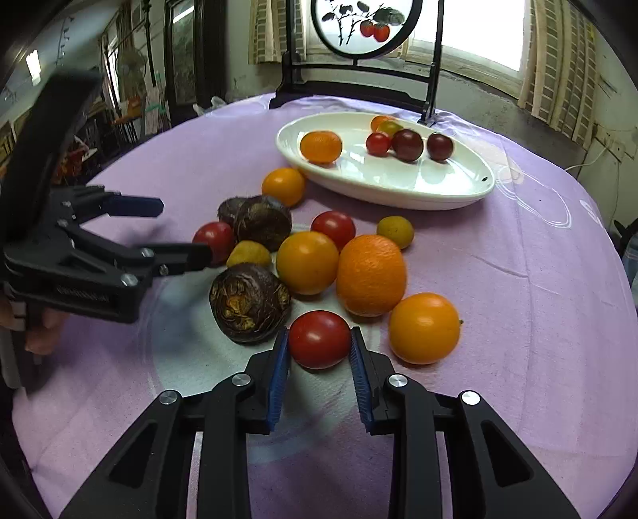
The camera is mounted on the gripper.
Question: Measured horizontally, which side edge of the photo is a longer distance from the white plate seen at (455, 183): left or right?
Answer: Left

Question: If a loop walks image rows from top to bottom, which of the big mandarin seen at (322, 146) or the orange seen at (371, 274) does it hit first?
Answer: The big mandarin

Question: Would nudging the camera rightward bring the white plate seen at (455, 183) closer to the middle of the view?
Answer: Yes

